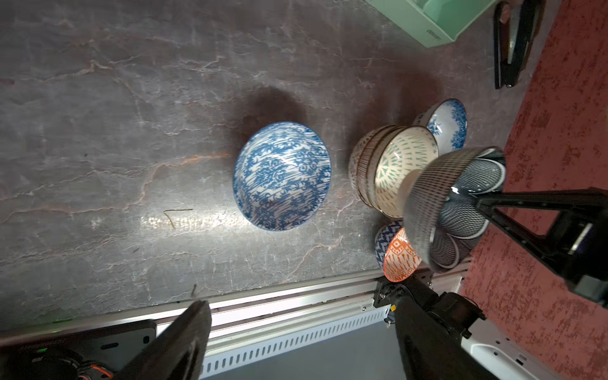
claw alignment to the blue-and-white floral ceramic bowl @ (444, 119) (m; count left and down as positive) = [-0.25, -0.02]
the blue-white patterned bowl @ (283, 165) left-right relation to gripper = left
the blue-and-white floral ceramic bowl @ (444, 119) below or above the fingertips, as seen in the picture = above
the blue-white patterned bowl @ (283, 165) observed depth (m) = 0.28
